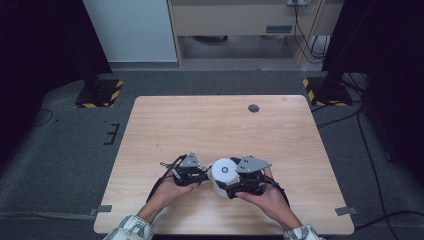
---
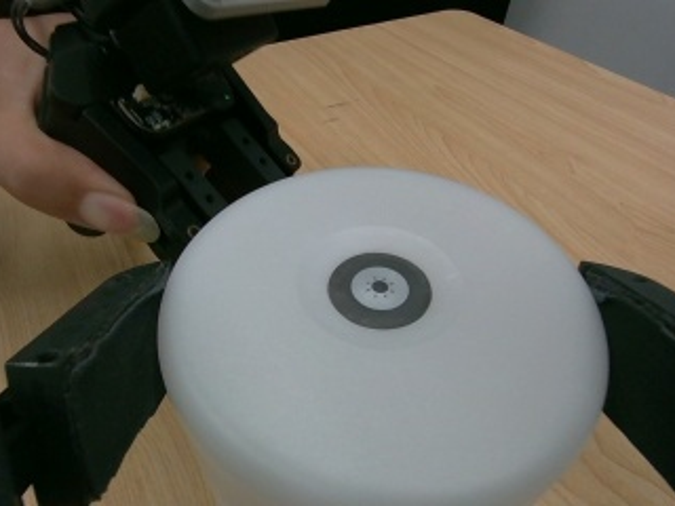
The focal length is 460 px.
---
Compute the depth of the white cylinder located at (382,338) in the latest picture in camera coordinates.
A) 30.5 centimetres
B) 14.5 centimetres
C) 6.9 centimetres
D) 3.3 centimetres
C)

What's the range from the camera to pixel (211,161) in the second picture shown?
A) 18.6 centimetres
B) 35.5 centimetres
A)

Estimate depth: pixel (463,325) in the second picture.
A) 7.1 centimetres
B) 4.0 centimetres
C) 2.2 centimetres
A)

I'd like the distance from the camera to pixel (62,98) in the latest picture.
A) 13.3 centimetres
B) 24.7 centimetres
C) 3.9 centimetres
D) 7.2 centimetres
A)

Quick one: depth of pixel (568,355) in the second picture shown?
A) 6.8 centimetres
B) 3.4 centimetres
A)

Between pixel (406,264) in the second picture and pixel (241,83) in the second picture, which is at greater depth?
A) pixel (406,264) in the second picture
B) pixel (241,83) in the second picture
B)

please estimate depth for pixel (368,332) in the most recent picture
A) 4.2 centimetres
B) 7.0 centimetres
B)

